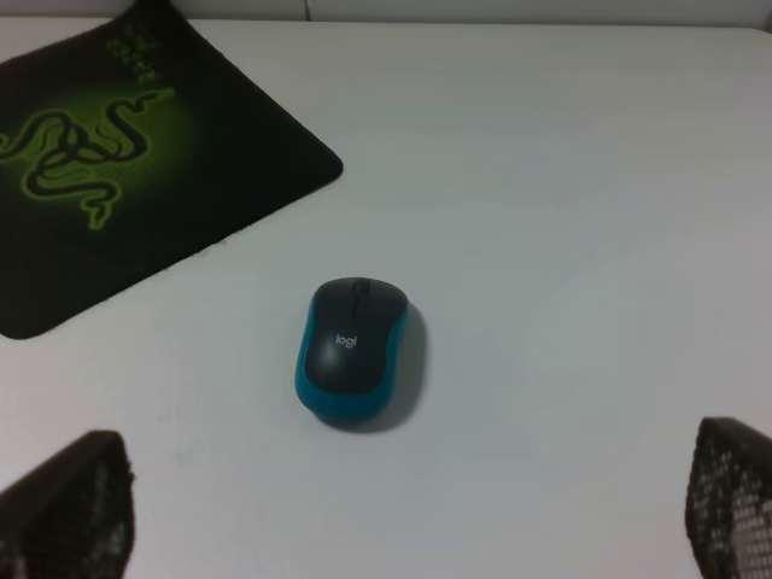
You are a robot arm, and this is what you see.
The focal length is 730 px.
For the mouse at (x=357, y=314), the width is 5 cm.
